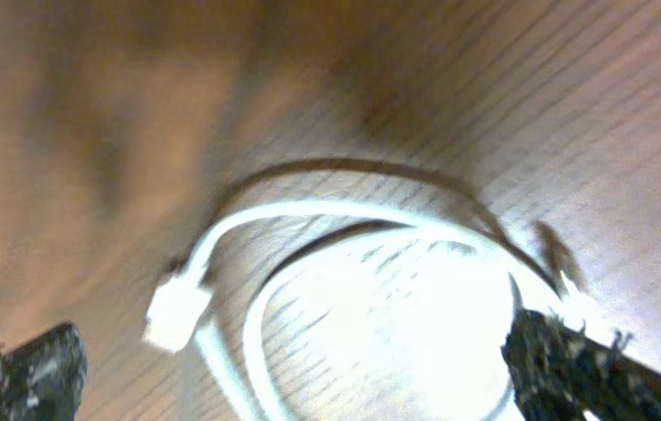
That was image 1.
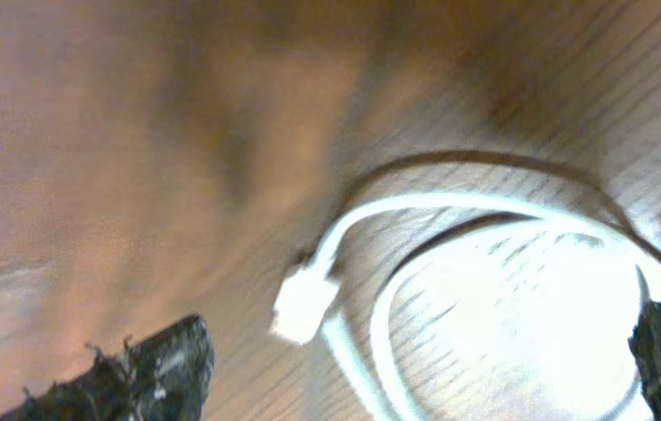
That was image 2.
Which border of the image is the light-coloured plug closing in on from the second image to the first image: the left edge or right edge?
left edge
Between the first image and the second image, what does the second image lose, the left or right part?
right
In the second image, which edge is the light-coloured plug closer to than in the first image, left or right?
right
